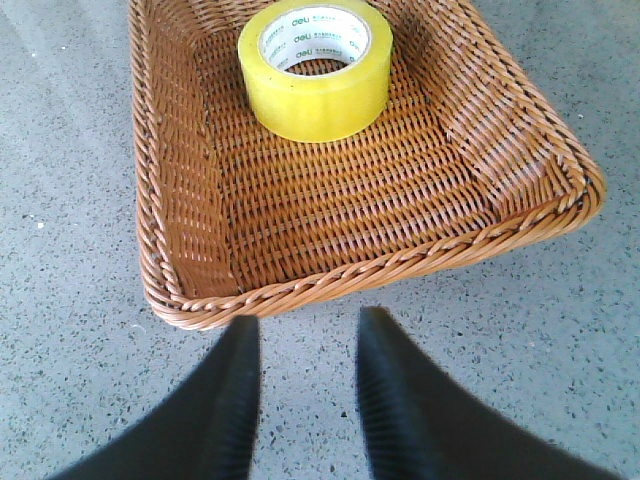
**How far into the scene is point column 619, row 122, counting from the camera?**
355 mm

**Let me know the depth of point column 513, row 429.**
66 mm

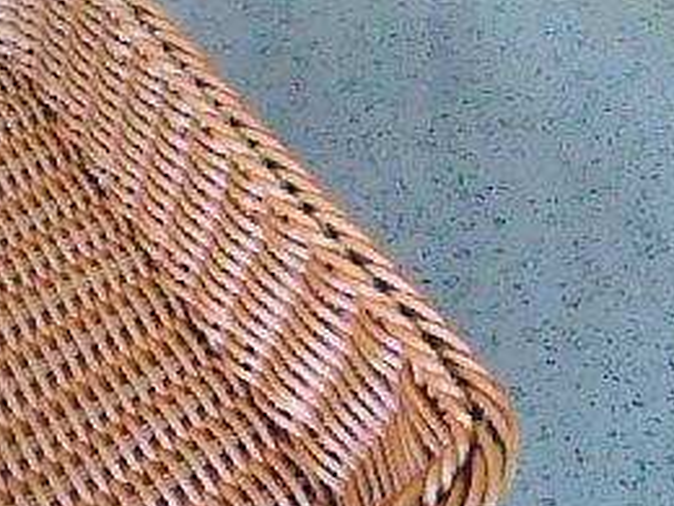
**How far into the scene is point column 291, row 172, counting from the camera?**
340 mm

**Let me know the depth of point column 97, row 398.**
367 mm

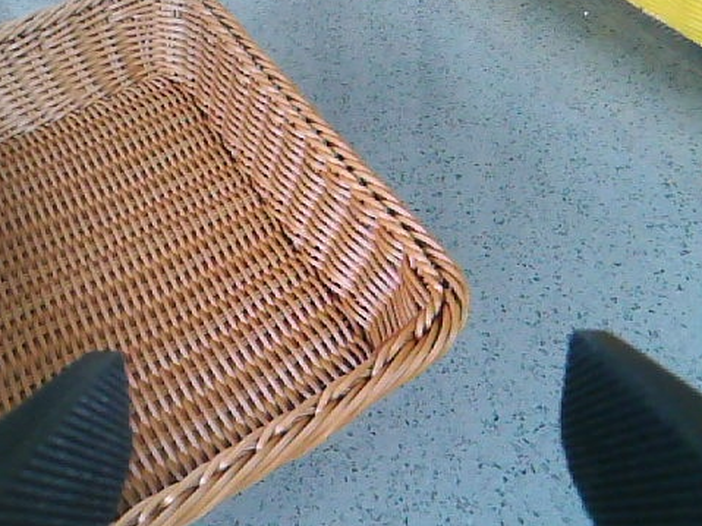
**How far into the scene is point column 154, row 117, counting from the camera?**
444 mm

**Let me know the depth of point column 145, row 330.**
354 mm

